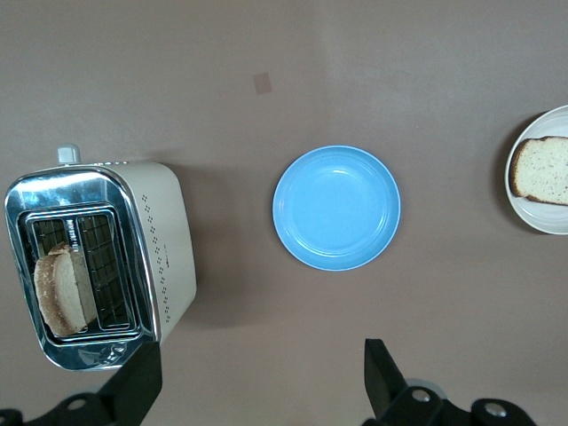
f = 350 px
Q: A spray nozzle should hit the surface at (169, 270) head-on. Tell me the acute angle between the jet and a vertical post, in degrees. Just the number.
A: 89
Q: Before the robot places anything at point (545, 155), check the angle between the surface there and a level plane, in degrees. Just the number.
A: 2
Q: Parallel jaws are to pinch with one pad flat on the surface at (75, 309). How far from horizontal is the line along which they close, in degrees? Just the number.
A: 5
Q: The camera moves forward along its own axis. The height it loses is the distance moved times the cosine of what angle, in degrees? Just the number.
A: 10
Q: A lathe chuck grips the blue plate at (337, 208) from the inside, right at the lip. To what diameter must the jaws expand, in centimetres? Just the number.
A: 18.4
